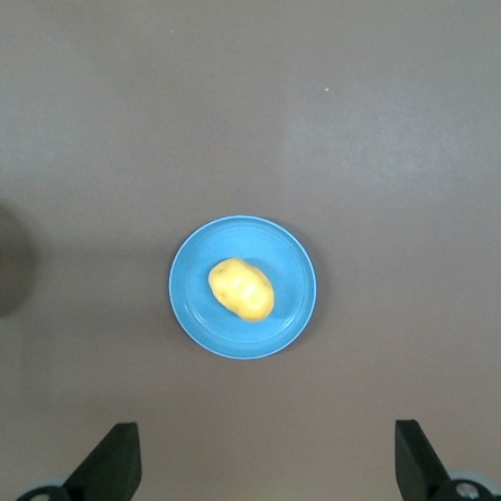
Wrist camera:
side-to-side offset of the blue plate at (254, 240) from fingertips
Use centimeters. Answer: About 4.0 centimeters to the left.
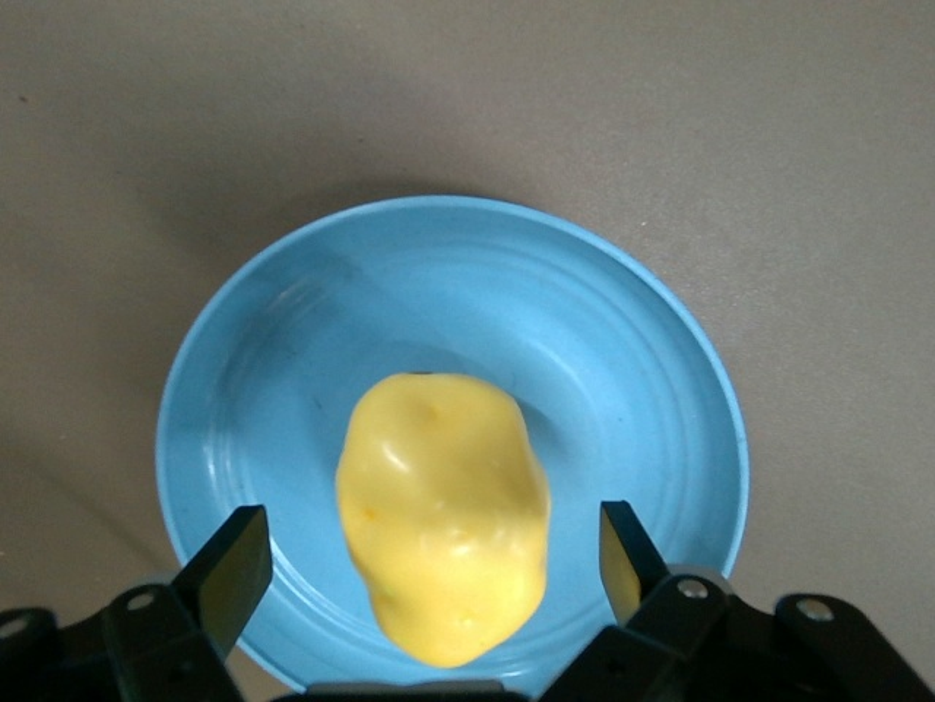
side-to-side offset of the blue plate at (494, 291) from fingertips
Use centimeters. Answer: About 1.8 centimeters to the right.
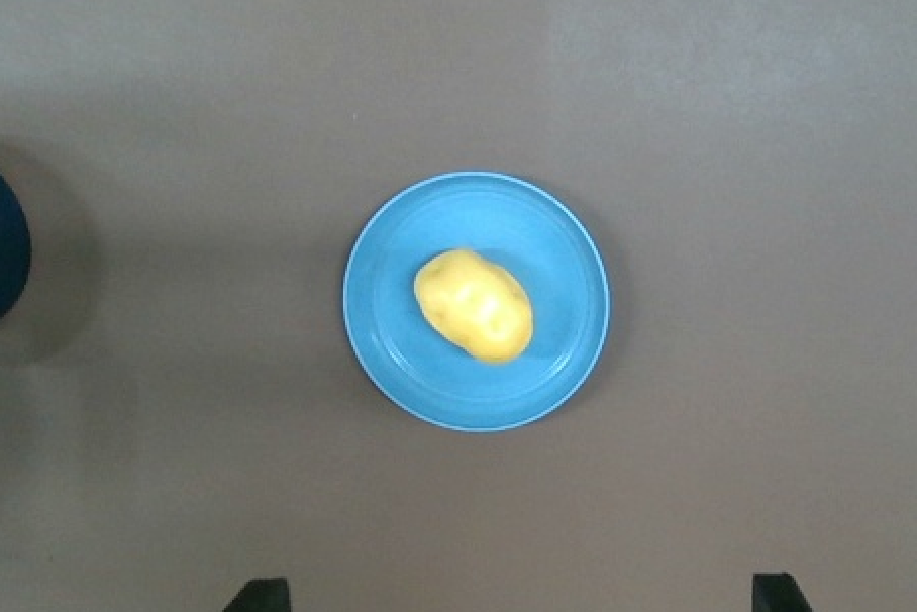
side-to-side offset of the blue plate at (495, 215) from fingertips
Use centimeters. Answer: About 4.3 centimeters to the left.
